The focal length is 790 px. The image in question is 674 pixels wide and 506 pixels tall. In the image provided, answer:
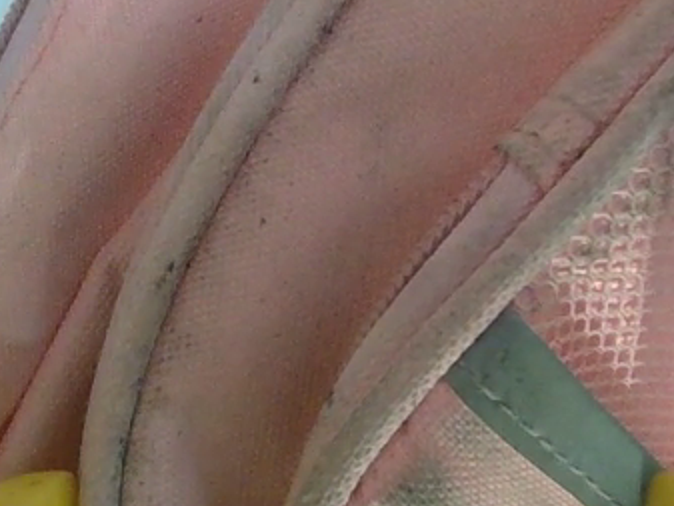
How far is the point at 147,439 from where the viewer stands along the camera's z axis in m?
0.088

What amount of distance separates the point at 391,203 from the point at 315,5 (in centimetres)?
2.3

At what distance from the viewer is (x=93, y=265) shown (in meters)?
0.095

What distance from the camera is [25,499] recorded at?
0.083m

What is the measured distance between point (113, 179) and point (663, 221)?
0.205 ft

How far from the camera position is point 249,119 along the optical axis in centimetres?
8.5

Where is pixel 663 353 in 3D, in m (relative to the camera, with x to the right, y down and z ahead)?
(0.036, 0.011, 0.088)

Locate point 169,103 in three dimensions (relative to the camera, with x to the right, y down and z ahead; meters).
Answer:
(-0.020, -0.018, 0.095)

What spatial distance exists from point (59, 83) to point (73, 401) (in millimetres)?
37

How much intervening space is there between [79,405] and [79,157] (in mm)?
29

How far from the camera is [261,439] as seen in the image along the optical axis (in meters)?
0.091

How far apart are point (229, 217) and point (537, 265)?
3.3 cm

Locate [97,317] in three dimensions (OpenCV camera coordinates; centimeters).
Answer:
(-2.8, 0.7, 9.3)

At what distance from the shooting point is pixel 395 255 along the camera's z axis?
0.087 metres

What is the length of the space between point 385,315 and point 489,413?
1.6 cm

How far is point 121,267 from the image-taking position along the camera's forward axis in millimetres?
93

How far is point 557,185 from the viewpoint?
0.077 m

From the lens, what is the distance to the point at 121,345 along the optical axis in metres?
0.087
